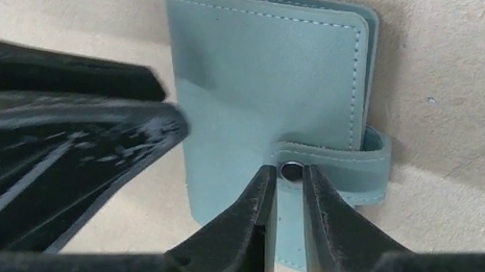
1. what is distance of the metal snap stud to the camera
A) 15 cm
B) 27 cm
A
